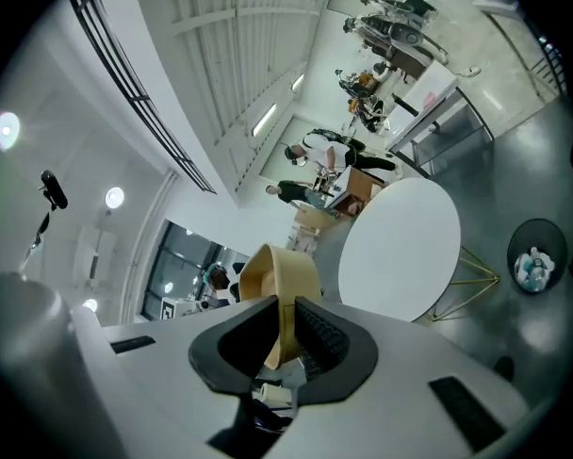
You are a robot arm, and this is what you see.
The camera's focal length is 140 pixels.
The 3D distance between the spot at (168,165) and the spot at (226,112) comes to 2.67m.
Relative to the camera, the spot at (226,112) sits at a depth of 1.91m.
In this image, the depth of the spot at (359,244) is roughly 0.55m.
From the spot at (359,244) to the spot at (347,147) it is 1.60m.
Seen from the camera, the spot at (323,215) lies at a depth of 4.16m.
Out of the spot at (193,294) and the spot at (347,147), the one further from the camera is the spot at (193,294).
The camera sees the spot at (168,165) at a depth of 3.17m.
